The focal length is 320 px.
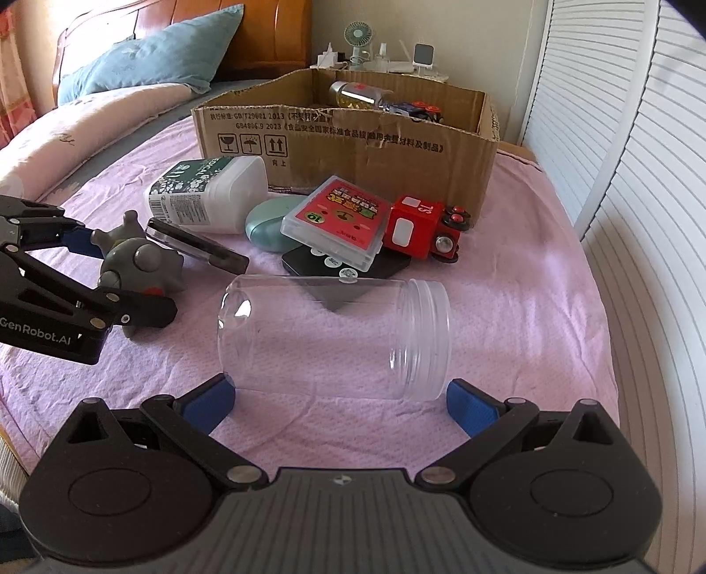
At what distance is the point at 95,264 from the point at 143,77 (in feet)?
3.433

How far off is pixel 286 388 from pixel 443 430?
0.074m

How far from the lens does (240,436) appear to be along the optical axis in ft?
0.438

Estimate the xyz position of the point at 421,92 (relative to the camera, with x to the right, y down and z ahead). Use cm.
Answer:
(10.3, -27.5, 35.8)

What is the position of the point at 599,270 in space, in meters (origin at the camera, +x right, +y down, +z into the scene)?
(0.437, -0.055, 0.432)

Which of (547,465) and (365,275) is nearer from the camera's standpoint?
(547,465)

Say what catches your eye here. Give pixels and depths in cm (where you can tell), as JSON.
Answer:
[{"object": "see-through plastic jar", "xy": [331, 335]}, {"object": "bed", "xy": [529, 282], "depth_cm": 20.1}, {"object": "open cardboard box", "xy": [353, 145], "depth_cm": 21.4}]

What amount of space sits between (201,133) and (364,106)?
0.201 metres

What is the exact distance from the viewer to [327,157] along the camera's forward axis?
0.228 meters

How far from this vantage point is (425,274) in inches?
7.98

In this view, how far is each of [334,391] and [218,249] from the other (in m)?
0.107

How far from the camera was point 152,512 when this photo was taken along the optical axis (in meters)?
0.040

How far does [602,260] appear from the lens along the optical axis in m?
0.422

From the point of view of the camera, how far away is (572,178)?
0.608 meters

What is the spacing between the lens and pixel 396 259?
20.3cm

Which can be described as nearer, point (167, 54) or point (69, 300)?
point (69, 300)

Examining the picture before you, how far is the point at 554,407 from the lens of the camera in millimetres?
139

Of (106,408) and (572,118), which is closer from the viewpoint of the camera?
(106,408)
